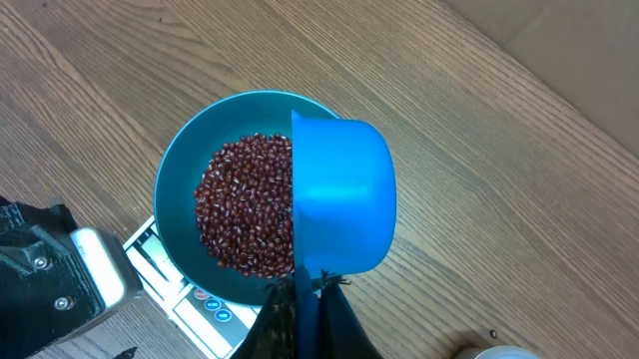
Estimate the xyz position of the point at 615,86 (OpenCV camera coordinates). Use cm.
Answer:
(31.9, -9.8, 34.3)

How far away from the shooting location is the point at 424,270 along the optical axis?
34.3 centimetres

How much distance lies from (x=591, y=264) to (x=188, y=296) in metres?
0.430

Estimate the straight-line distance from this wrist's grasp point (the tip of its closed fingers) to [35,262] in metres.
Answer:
0.127

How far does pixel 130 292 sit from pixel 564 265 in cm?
41.5

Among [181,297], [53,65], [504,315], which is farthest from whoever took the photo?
[53,65]

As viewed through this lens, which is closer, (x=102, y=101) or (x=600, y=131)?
(x=102, y=101)

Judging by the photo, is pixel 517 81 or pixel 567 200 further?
pixel 517 81

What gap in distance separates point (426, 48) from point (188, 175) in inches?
12.36

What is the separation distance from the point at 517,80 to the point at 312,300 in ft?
1.405

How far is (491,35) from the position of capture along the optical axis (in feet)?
1.308

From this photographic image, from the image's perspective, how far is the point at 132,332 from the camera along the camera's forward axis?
316mm

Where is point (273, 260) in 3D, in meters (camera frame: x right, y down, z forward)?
(-0.039, 0.073, 0.285)

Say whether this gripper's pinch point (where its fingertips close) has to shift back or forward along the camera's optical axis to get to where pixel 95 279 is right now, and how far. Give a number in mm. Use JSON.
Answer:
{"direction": "forward", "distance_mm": 47}

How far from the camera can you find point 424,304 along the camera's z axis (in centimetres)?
33.6

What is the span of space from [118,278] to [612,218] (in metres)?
0.481

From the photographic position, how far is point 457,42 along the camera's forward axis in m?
0.399

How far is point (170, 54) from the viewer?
1.229 ft

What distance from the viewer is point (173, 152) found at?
252 millimetres

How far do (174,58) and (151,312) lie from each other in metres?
0.279

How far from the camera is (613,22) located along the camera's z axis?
0.993 ft

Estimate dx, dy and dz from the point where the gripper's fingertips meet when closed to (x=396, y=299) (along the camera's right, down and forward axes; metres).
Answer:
(0.083, 0.092, 0.241)

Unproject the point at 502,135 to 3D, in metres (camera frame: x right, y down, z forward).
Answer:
(0.219, -0.050, 0.379)

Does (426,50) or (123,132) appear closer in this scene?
(123,132)

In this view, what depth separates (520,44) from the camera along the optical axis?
382mm

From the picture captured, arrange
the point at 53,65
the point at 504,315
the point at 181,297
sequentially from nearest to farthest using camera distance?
1. the point at 181,297
2. the point at 504,315
3. the point at 53,65

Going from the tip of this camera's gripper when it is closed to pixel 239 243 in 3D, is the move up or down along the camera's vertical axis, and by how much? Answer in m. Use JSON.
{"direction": "down", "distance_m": 0.023}
